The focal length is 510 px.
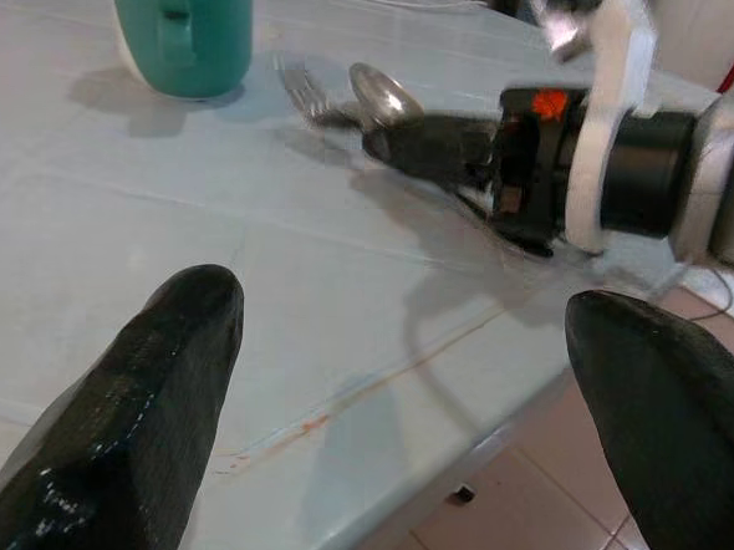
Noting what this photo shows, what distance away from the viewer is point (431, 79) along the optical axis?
39.5cm

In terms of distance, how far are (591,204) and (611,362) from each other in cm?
11.0

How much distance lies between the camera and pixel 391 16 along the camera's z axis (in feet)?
1.750

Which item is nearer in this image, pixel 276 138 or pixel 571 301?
pixel 571 301

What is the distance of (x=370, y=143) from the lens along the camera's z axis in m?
0.259

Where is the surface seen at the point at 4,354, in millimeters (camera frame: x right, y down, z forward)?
(-110, 24, 154)

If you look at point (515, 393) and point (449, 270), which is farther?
point (449, 270)

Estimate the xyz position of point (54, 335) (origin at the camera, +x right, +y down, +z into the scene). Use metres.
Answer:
(-0.100, 0.019, 0.161)

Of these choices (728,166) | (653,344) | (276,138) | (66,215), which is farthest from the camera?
(276,138)

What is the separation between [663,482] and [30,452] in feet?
0.267

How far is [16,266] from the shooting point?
7.20 inches

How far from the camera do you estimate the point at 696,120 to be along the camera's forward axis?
0.170 meters

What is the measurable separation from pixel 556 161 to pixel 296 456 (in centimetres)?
13.9

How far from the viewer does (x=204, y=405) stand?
0.081 meters

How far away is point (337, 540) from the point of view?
0.417ft

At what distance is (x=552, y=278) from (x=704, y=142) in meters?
0.077

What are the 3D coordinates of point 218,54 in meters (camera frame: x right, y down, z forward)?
(-0.084, -0.125, 0.283)

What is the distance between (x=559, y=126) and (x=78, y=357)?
18.1cm

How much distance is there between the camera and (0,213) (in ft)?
0.673

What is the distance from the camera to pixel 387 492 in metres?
0.137

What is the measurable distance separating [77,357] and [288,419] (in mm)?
68

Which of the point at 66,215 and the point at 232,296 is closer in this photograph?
the point at 232,296

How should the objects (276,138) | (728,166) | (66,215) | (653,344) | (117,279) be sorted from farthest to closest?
(276,138) → (66,215) → (117,279) → (728,166) → (653,344)
